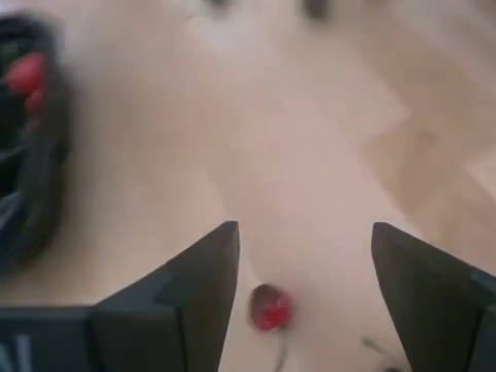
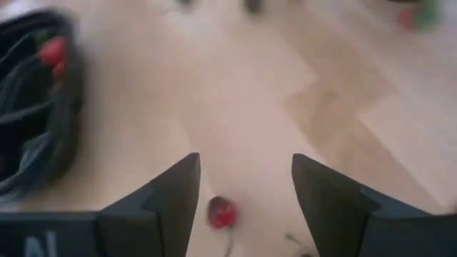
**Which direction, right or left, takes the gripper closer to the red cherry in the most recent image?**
left

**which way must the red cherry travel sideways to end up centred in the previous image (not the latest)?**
right

